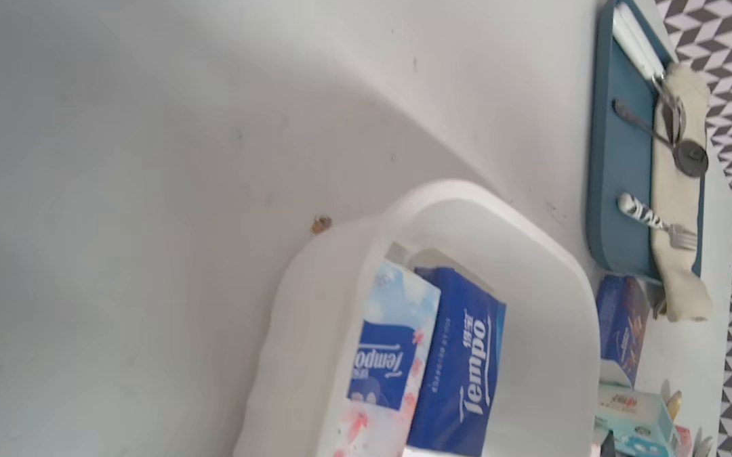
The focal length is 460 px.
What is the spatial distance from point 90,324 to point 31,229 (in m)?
0.029

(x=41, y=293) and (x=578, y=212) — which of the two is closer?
(x=41, y=293)

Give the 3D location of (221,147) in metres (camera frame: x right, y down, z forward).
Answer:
(-0.049, -0.025, 0.160)

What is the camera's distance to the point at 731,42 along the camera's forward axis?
0.517 m

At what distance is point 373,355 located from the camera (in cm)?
18.0

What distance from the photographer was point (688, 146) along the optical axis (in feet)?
1.538

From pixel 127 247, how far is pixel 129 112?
38mm

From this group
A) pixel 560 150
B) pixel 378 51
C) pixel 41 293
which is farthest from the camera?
pixel 560 150

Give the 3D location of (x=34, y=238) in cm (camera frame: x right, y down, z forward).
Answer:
(-8.8, 0.3, 12.6)

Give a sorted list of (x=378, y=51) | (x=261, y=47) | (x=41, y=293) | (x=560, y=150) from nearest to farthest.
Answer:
1. (x=41, y=293)
2. (x=261, y=47)
3. (x=378, y=51)
4. (x=560, y=150)

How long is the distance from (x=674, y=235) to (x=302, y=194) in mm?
439

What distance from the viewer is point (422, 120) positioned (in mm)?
230

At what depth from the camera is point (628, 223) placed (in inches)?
15.96

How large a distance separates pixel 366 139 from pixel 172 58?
0.275 feet

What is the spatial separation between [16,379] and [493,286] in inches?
8.01

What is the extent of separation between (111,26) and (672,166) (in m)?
0.505

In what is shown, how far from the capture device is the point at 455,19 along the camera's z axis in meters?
0.251

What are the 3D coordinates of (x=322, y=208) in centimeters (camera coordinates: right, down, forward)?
(-1.7, -0.7, 18.7)

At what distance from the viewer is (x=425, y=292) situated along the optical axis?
196mm

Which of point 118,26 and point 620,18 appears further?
point 620,18

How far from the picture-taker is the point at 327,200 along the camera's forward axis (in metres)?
0.188

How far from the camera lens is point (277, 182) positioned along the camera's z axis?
0.571ft
